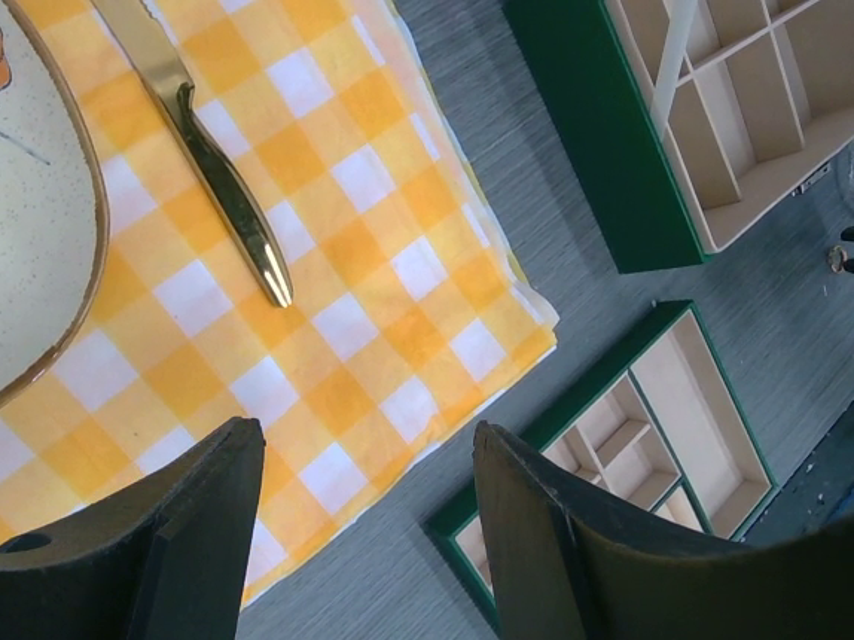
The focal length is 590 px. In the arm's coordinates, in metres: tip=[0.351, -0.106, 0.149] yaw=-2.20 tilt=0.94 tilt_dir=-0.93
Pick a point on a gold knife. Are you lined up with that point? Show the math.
Gold knife: pixel (142, 36)
Going straight down, the gripper lands at: (261, 401)
Gap right in the image ~ -0.052 m
Gap up in the image ~ 0.154 m
Image right, in the arm's axes = (cos(yaw), sin(yaw)) = (cos(-2.20), sin(-2.20)) = (-0.589, -0.808)
Image up, in the arm's axes = (-sin(yaw), cos(yaw)) = (0.808, -0.589)
Move = gap right * image right + gap up * image up = -0.052 * (-0.589, -0.808) + 0.154 * (0.808, -0.589) = (0.155, -0.049) m
Goal = tip + move = (0.351, -0.106) + (0.155, -0.049) = (0.506, -0.155) m
Length of the move = sqrt(0.155**2 + (-0.049)**2) = 0.163 m
Lined up (within 0.02 m)? 0.163 >= 0.02, so no
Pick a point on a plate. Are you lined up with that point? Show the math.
Plate: pixel (2, 197)
Going straight down, the gripper lands at: (261, 401)
Gap right in the image ~ -0.101 m
Gap up in the image ~ 0.080 m
Image right, in the arm's axes = (cos(yaw), sin(yaw)) = (cos(-2.20), sin(-2.20)) = (-0.589, -0.808)
Image up, in the arm's axes = (-sin(yaw), cos(yaw)) = (0.808, -0.589)
Move = gap right * image right + gap up * image up = -0.101 * (-0.589, -0.808) + 0.080 * (0.808, -0.589) = (0.124, 0.034) m
Goal = tip + move = (0.351, -0.106) + (0.124, 0.034) = (0.475, -0.072) m
Length of the move = sqrt(0.124**2 + 0.034**2) = 0.129 m
Lined up (within 0.02 m)? 0.129 >= 0.02, so no
